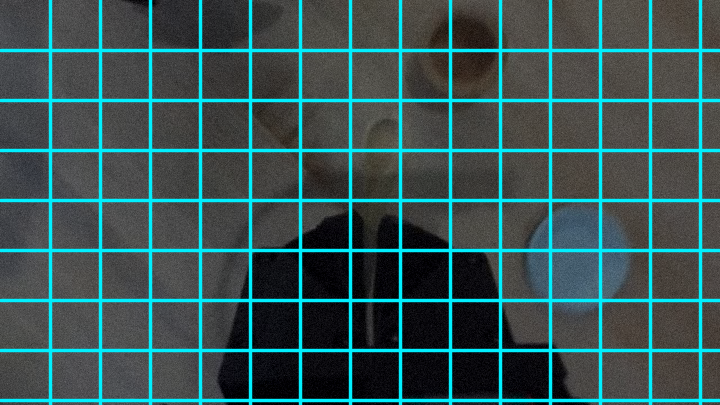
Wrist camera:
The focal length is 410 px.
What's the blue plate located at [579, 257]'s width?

Roughly 8.4 centimeters.

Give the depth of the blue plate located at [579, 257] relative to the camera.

About 32.1 centimeters.

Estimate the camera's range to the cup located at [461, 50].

The camera is 29.2 centimeters from the cup located at [461, 50].

